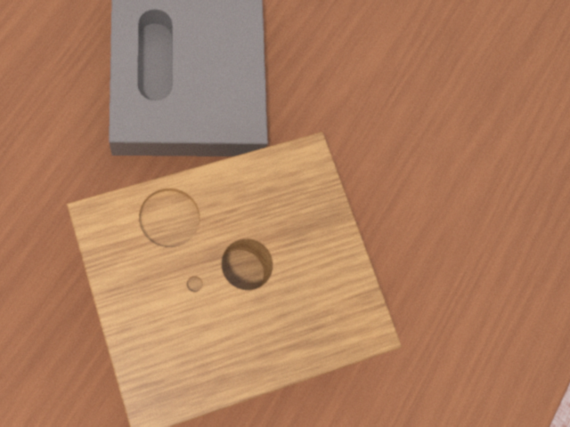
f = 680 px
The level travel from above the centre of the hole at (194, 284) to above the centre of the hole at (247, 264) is 2.7 cm.
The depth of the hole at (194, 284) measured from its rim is 0.4 cm.
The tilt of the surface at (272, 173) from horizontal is 0 deg.
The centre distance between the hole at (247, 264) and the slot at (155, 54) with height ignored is 12.7 cm.
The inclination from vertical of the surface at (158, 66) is 90 deg.
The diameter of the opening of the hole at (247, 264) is 2.5 cm.
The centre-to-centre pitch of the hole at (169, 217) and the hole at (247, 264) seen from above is 4.3 cm.
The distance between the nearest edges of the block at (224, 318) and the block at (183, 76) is 0.9 cm.
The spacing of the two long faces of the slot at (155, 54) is 1.9 cm.
